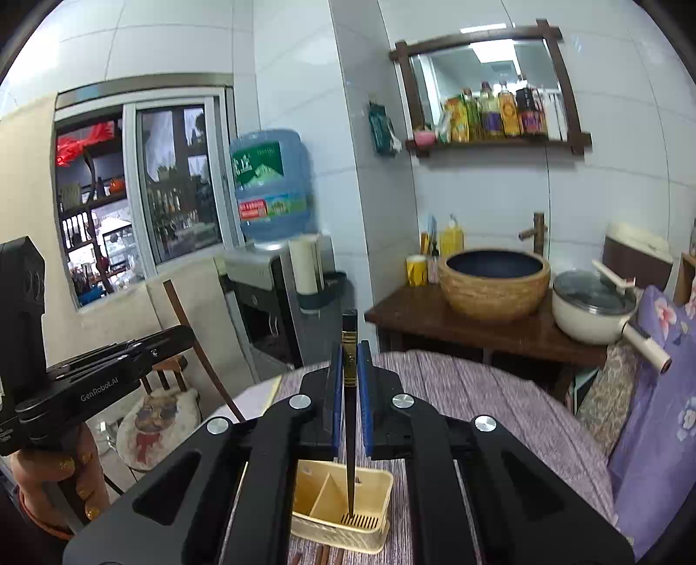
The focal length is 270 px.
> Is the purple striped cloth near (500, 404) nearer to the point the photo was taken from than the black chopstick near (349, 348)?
No.
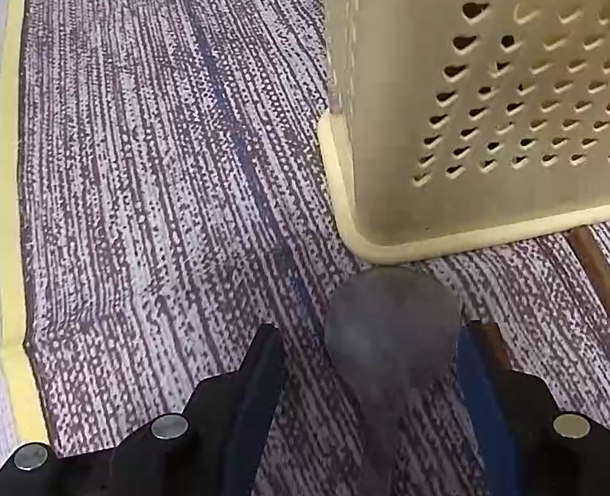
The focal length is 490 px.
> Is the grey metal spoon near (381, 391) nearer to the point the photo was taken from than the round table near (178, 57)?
Yes.
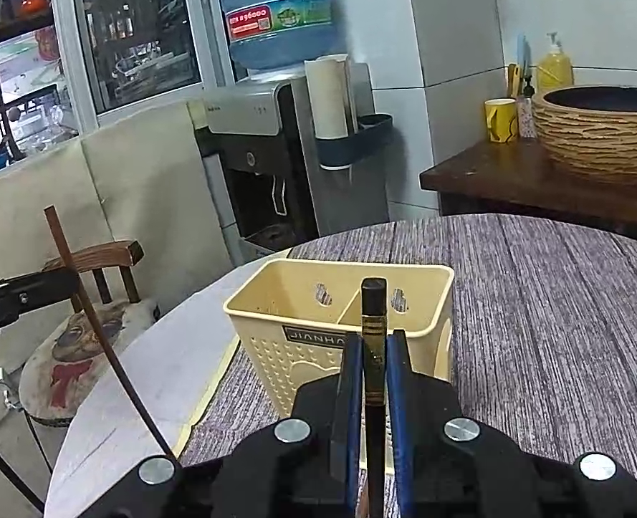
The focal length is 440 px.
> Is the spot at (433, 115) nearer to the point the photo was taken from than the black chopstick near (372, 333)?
No.
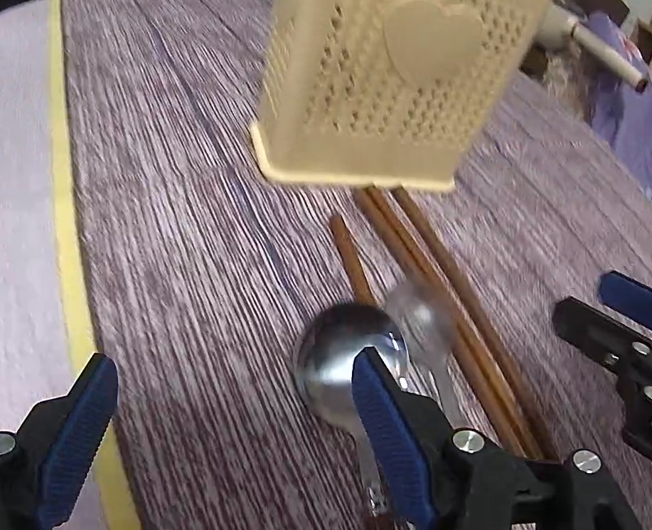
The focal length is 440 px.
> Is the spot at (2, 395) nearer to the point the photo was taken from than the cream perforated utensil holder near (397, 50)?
Yes.
